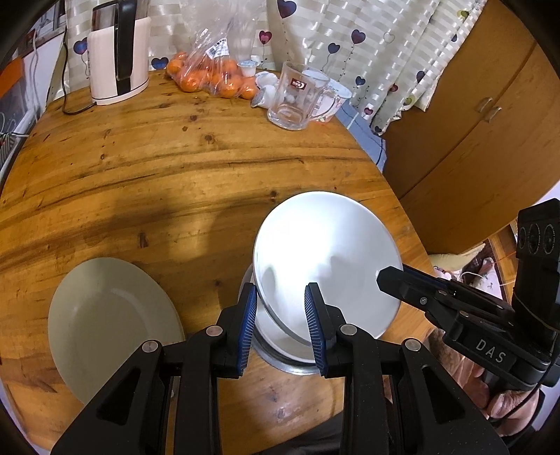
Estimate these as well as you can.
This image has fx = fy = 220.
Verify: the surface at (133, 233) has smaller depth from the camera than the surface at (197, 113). yes
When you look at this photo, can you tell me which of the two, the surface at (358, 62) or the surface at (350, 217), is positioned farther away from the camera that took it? the surface at (358, 62)
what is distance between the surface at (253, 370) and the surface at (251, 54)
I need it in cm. 68.7 centimeters
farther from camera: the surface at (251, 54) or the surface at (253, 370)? the surface at (251, 54)
